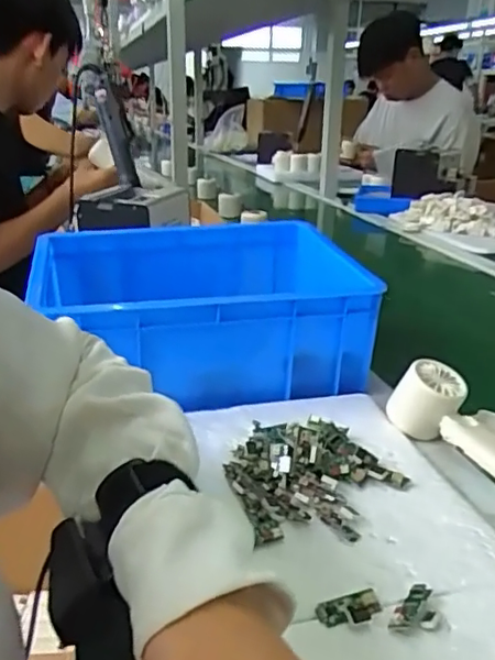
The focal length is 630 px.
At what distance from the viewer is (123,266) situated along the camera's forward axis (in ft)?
2.495

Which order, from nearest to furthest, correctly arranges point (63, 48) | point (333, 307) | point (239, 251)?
point (333, 307) < point (239, 251) < point (63, 48)

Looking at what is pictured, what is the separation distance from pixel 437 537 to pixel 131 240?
0.501 metres

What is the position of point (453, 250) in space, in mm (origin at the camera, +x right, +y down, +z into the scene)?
(419, -160, 1297)

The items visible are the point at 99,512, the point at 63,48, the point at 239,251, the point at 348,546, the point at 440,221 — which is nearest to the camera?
the point at 99,512

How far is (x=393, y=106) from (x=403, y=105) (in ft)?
0.139

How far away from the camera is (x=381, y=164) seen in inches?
69.46

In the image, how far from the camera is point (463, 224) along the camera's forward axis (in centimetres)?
135.9

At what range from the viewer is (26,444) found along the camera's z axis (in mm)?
346

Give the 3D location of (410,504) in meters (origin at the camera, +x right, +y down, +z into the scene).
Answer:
(0.123, 0.131, 0.467)

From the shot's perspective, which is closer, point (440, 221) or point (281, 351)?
point (281, 351)

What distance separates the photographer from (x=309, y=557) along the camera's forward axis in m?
0.408

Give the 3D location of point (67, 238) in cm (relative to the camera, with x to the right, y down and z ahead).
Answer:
(-21.5, -10.9, 75.4)

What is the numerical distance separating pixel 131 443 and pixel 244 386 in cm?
28.9

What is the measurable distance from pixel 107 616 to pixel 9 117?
1.116 meters

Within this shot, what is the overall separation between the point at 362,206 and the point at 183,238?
969 mm

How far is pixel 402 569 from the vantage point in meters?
0.402

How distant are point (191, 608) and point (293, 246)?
57.6cm

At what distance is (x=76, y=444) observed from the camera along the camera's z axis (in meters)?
0.350

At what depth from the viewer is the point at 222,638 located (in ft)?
0.788

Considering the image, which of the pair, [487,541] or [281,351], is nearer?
[487,541]

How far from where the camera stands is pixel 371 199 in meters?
1.693

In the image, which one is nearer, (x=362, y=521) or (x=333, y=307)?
(x=362, y=521)
